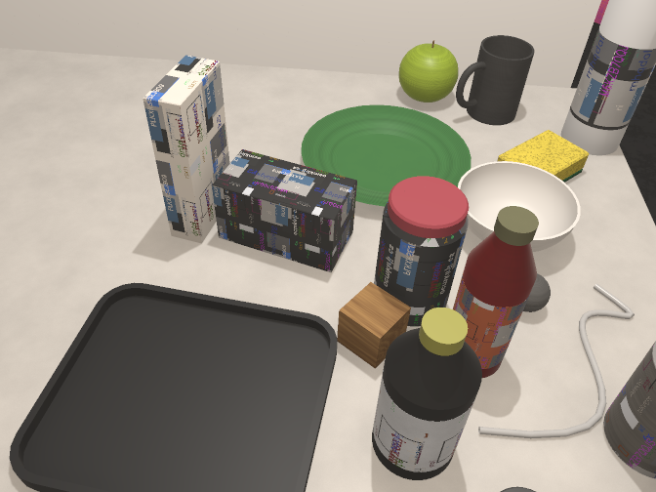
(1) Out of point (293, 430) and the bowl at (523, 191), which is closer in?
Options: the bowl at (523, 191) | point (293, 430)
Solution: point (293, 430)
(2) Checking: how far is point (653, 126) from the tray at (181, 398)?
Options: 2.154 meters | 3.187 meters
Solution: 2.154 meters
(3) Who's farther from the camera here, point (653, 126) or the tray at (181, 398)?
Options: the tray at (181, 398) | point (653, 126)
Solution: point (653, 126)
